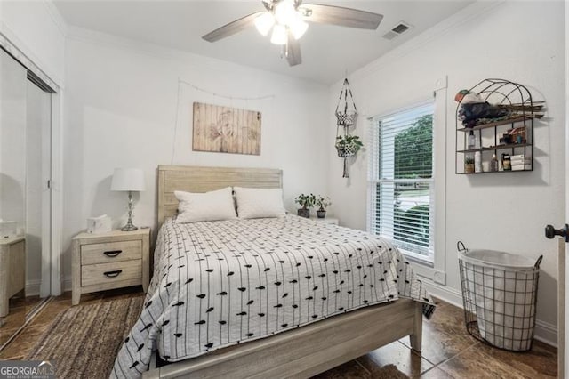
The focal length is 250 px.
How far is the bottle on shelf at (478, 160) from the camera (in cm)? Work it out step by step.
Edges: (477, 151), (478, 172)
Physical size ≈ 18.5 cm
Apparent size = √((478 - 477)² + (172 - 151)²) = 21 px
Distance = focal length · physical size / apparent size = 250 · 18.5 / 21 = 220.2 cm
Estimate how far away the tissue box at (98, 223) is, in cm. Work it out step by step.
Edges: (87, 223), (113, 223)
Physical size ≈ 25.9 cm
Apparent size = 113 - 87 = 26 px
Distance = focal length · physical size / apparent size = 250 · 25.9 / 26 = 249.0 cm
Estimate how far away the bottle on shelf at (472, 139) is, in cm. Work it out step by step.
Edges: (471, 130), (471, 149)
Physical size ≈ 16.6 cm
Apparent size = 149 - 130 = 19 px
Distance = focal length · physical size / apparent size = 250 · 16.6 / 19 = 218.4 cm
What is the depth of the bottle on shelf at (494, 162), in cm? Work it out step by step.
Edges: (493, 154), (494, 171)
Physical size ≈ 14.8 cm
Apparent size = √((494 - 493)² + (171 - 154)²) = 17 px
Distance = focal length · physical size / apparent size = 250 · 14.8 / 17 = 217.6 cm
